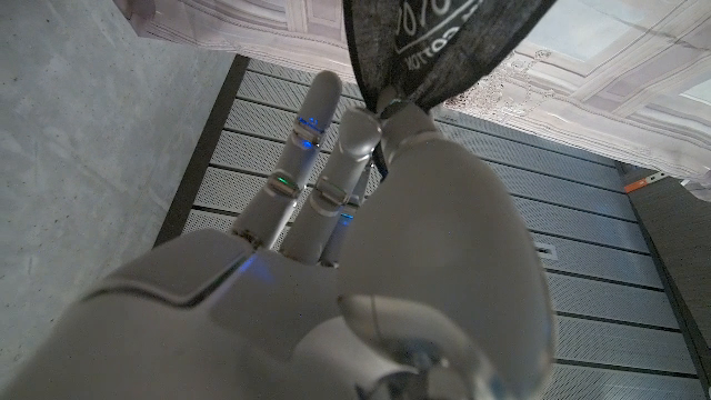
What is the depth value of point (x=497, y=106)? Roughly is fine.
Answer: Around 0.5 m
Please report the distance between the lens and point (x=91, y=211). Roughly is fine.
Answer: Around 0.7 m
What's the camera's distance to point (x=550, y=145)? Roughly is fine.
Answer: Around 1.7 m
